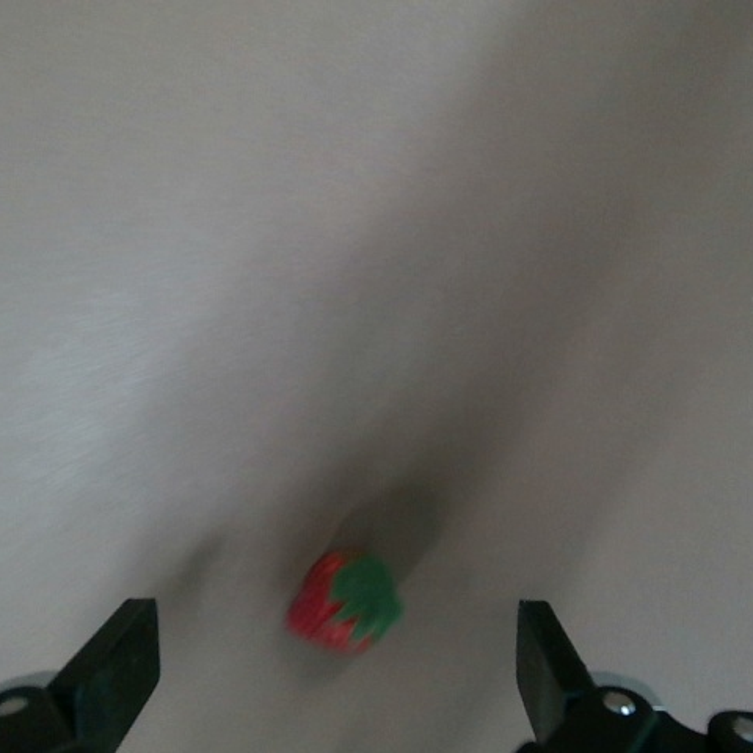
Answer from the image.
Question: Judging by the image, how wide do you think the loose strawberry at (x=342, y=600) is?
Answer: 0.031 m, roughly.

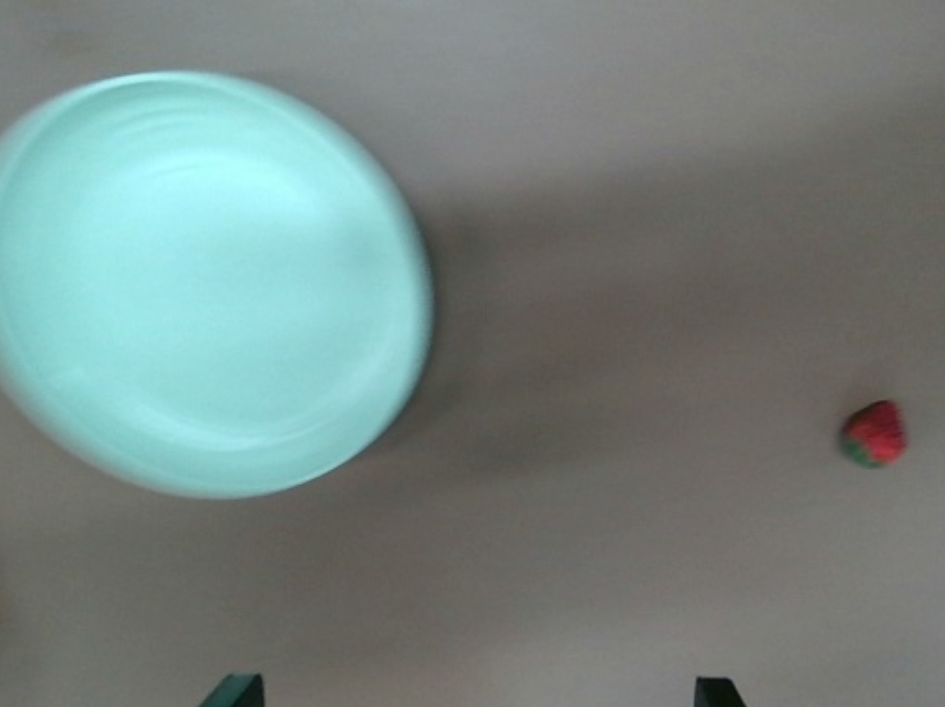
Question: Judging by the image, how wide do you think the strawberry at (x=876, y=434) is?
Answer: 0.036 m, roughly.

